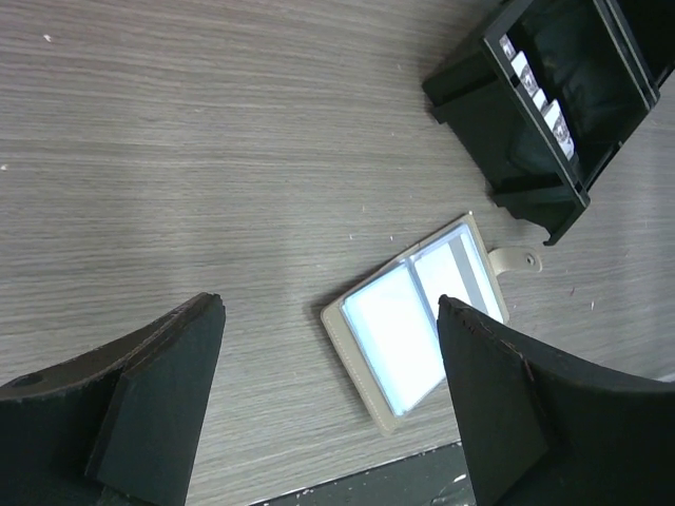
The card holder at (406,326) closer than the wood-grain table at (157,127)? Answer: No
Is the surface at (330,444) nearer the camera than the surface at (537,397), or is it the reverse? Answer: surface at (537,397)
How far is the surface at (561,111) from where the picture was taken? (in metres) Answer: 0.372
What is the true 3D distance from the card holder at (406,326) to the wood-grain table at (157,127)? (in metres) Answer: 0.209
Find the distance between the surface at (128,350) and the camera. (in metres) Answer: 0.091
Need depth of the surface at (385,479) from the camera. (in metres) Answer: 0.314
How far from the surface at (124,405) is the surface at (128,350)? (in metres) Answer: 0.016
